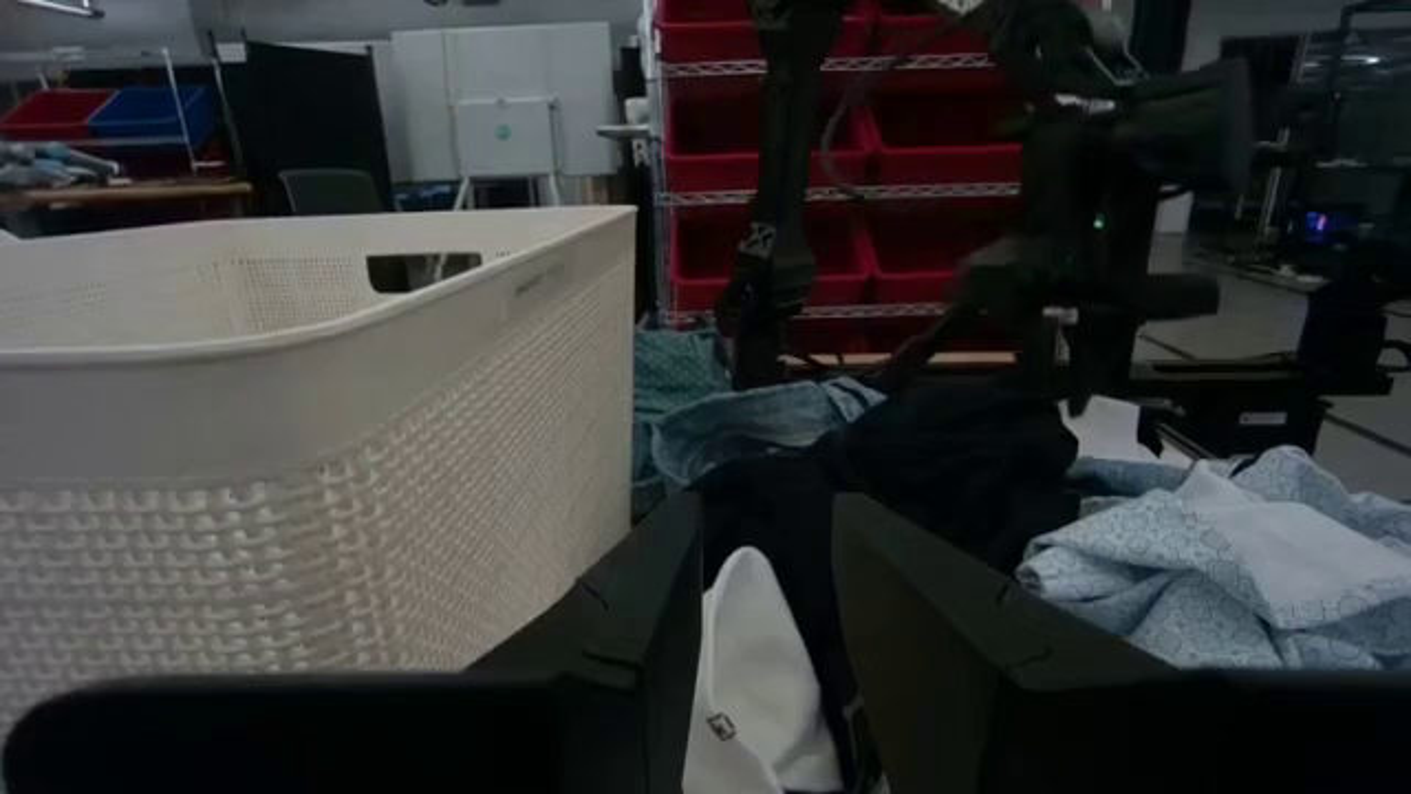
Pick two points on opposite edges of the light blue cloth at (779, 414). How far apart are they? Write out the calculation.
Actual size ≈ 14.9 cm
Opposite edges: (653, 456), (864, 386)
Apparent size = √((864 − 653)² + (456 − 386)²) = 222 px
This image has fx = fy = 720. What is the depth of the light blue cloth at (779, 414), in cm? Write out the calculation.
Distance = focal length × actual size / apparent size = 720 × 14.9 / 222 = 48.3 cm
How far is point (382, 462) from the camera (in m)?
0.16
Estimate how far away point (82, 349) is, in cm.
11.8
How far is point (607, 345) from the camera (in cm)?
36.0
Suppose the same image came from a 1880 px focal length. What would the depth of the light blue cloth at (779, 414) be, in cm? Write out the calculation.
Distance = focal length × actual size / apparent size = 1880 × 14.9 / 222 = 126.2 cm
